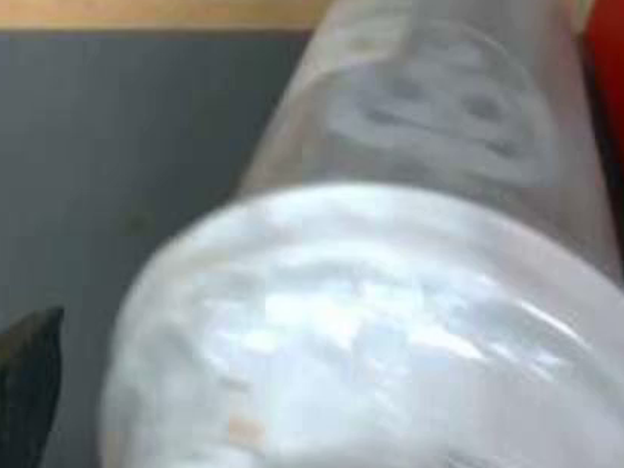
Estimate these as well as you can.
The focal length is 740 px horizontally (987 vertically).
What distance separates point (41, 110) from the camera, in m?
0.210m.
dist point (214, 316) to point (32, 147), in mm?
128mm.
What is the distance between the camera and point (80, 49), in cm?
22.3cm.
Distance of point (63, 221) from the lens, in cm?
19.1cm.
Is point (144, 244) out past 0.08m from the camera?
Yes.
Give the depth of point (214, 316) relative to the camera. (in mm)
95mm.
